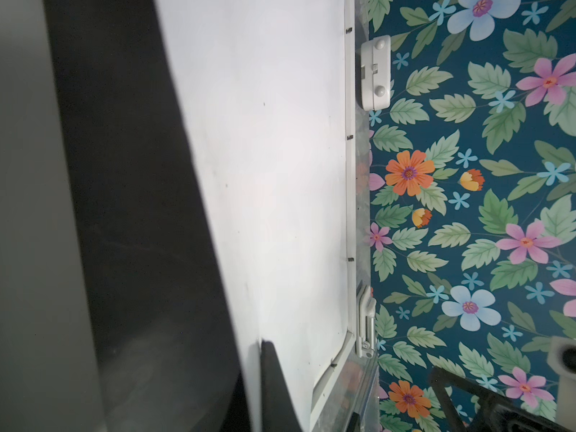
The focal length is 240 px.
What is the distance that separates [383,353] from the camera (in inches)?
24.68

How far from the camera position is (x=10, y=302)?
67 millimetres

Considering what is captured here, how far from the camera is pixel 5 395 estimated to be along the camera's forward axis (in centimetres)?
6.6

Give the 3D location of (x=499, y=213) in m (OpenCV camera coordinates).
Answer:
(0.378, -0.003, 0.476)

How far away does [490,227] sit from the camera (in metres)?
0.485

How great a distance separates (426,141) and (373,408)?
22.38 inches

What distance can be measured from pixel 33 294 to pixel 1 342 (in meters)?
0.014

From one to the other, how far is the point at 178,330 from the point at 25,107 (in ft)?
0.349

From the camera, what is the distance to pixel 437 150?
50.0cm

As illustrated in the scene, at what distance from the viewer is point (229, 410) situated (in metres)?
0.061

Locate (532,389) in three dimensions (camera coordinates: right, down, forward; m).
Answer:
(0.460, 0.308, 0.501)

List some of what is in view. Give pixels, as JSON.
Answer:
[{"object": "sheet", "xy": [259, 168]}]

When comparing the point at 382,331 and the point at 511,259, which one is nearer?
the point at 511,259

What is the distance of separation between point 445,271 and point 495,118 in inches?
10.98

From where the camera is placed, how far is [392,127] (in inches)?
20.74

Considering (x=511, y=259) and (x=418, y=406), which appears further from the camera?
(x=418, y=406)

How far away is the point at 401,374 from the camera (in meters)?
0.613

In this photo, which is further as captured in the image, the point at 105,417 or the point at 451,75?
the point at 451,75
